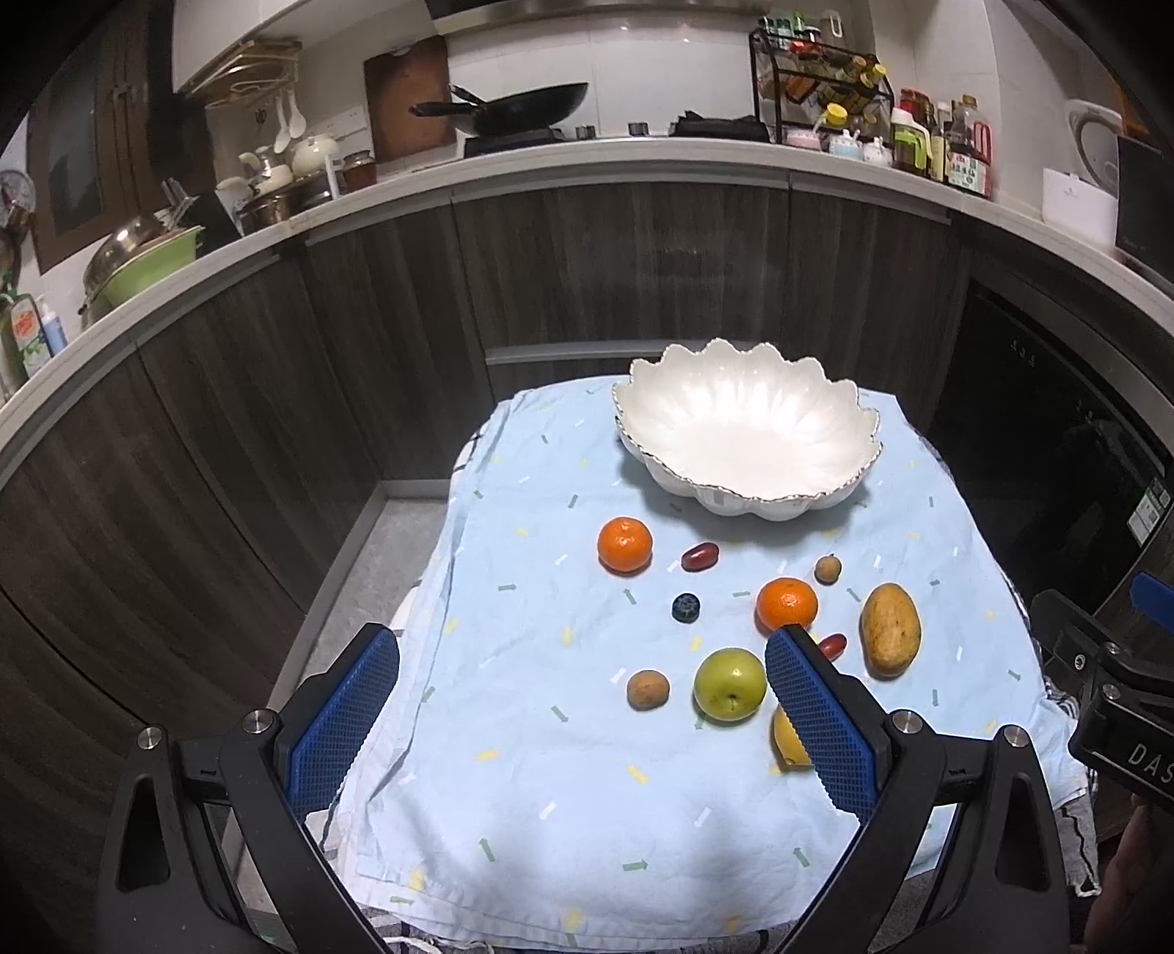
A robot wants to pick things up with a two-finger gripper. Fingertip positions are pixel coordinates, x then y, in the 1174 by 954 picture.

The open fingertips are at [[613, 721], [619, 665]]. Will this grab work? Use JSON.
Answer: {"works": false, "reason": "slips"}

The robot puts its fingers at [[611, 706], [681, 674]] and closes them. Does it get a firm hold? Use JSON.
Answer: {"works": true}

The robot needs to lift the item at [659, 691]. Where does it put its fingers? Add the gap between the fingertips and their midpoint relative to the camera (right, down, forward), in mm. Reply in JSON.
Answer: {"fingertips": [[645, 663], [652, 721]], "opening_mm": 44, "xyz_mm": [45, 130, 284]}

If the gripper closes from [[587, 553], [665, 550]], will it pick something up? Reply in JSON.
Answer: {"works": true}

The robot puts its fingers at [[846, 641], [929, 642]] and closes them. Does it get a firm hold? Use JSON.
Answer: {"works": true}

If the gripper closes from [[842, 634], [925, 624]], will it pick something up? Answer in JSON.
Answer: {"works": true}

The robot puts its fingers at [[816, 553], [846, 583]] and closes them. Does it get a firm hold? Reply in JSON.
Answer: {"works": true}

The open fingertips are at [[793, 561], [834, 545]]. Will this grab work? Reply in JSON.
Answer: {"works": false, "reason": "misses"}

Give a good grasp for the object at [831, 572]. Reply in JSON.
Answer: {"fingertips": [[807, 580], [847, 561]]}

